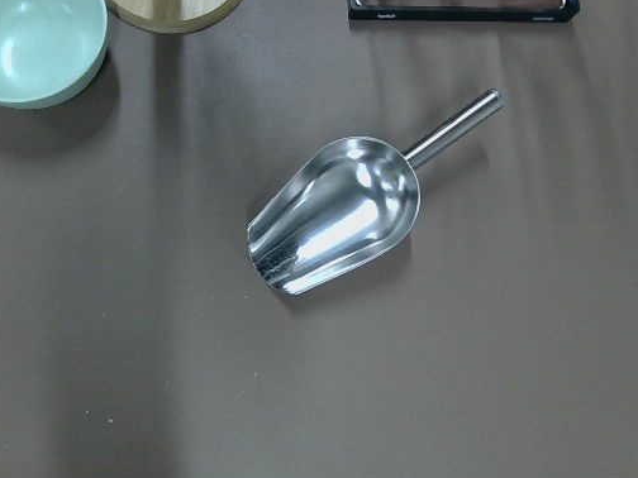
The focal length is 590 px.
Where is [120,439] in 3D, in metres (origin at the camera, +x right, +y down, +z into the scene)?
(-0.155, 0.157, 0.450)

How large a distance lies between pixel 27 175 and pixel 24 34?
0.406ft

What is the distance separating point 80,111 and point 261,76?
0.159 metres

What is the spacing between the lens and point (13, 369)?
451 millimetres

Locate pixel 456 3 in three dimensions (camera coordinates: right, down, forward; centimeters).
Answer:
(12.6, -21.7, 54.6)

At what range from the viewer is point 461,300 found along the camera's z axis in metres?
0.499

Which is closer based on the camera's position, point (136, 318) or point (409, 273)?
point (136, 318)

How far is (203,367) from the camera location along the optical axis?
466 mm

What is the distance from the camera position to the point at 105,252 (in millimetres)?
476

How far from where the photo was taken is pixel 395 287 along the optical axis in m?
0.495

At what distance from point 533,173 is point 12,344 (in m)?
0.462

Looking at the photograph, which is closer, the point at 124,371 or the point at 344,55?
the point at 124,371

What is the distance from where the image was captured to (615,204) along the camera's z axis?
53.0 cm

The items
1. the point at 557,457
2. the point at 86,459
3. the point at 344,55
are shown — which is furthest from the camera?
the point at 344,55

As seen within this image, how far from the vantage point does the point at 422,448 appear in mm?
472

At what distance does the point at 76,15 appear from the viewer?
0.496 meters

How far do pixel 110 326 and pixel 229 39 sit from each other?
0.271m

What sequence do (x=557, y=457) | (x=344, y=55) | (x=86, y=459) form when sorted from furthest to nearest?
(x=344, y=55) > (x=557, y=457) > (x=86, y=459)

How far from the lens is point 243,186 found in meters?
0.498

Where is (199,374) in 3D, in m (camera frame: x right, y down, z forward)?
(-0.096, 0.109, 0.465)

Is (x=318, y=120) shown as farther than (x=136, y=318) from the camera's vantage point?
Yes

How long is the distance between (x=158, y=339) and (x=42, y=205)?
148 millimetres

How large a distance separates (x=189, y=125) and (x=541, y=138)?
12.32 inches
